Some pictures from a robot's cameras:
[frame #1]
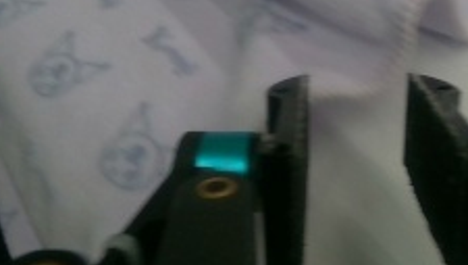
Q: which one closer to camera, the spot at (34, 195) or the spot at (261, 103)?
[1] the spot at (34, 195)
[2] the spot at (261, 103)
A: 2
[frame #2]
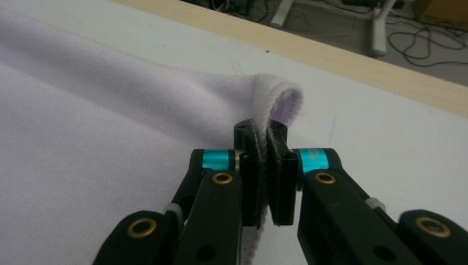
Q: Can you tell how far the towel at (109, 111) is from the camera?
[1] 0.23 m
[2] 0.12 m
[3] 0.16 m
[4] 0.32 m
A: 3
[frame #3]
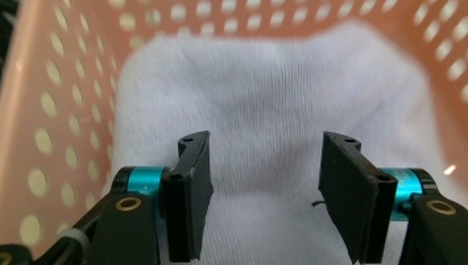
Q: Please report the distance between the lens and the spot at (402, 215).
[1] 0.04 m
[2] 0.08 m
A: 2
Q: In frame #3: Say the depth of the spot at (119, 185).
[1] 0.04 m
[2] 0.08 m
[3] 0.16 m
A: 2
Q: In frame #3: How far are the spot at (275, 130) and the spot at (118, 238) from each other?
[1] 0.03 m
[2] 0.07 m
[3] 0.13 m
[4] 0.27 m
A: 3
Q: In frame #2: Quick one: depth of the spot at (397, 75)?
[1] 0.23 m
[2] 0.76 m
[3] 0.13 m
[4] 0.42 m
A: 1
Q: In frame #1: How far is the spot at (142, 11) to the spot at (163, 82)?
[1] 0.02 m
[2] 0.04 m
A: 2
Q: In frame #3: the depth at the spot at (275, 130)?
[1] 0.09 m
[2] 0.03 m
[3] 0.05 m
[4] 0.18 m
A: 4
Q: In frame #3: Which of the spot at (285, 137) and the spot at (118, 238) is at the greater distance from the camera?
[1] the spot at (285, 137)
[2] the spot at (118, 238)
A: 1
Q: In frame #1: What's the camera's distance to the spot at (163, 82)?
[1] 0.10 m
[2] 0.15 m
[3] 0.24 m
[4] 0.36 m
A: 2
